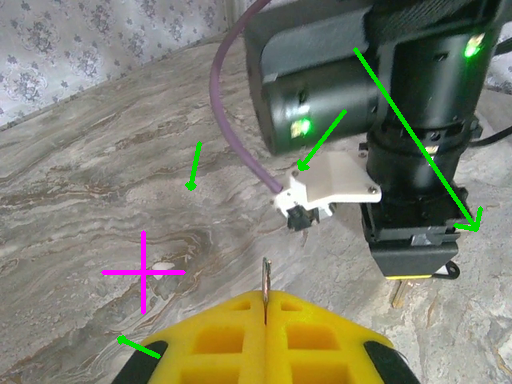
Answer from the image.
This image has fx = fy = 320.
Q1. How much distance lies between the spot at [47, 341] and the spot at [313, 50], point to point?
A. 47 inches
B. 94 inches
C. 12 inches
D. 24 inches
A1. C

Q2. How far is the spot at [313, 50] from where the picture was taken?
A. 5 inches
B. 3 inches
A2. A

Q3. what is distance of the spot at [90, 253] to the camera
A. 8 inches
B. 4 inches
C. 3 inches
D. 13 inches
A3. D

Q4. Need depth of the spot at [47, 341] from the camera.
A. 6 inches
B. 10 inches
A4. B

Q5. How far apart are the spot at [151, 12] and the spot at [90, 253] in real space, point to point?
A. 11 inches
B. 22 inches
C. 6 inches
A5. B

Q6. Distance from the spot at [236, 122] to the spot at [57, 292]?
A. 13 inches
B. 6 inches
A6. A

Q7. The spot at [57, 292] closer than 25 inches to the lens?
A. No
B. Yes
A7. B

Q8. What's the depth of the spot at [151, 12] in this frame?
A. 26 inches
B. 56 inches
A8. A

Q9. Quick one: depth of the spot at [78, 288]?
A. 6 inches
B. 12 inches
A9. B

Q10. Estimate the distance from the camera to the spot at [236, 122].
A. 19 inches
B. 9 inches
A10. A

